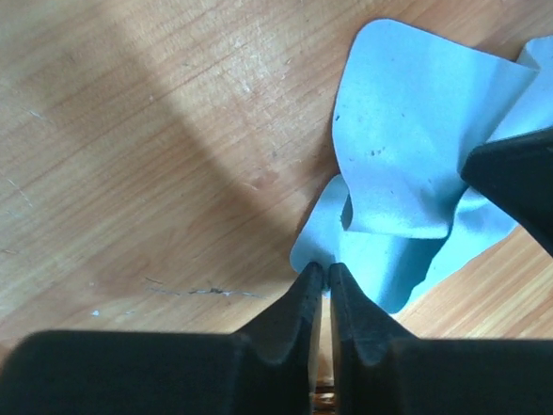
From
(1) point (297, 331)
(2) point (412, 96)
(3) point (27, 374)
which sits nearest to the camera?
(3) point (27, 374)

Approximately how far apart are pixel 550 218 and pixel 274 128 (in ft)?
0.30

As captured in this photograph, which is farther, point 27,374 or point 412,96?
point 412,96

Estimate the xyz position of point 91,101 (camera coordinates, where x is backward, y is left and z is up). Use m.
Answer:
(-0.101, 0.043, 0.025)

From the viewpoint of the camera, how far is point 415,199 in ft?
0.45

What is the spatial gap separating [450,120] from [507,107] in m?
0.03

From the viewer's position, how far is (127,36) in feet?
0.32

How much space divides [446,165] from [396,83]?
38mm

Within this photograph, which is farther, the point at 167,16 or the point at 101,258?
the point at 101,258

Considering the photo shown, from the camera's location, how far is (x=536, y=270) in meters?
0.21

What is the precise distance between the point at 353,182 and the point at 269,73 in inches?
1.70

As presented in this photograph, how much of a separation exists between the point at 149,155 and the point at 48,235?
0.108ft

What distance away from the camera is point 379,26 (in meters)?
0.12

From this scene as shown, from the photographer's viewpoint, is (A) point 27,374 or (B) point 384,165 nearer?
(A) point 27,374

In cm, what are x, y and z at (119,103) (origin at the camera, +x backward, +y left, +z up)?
(-10.3, 3.7, 2.5)

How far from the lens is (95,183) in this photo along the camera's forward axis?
0.11m

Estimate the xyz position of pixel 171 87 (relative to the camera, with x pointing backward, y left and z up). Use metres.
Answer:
(-0.105, 0.026, 0.030)

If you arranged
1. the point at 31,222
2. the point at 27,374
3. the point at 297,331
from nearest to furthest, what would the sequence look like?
the point at 27,374 < the point at 297,331 < the point at 31,222

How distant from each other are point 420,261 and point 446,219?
0.02 metres

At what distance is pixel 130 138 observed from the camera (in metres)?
0.11

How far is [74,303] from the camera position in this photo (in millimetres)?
124

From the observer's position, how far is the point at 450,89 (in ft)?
0.44

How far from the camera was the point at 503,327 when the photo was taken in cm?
23.1
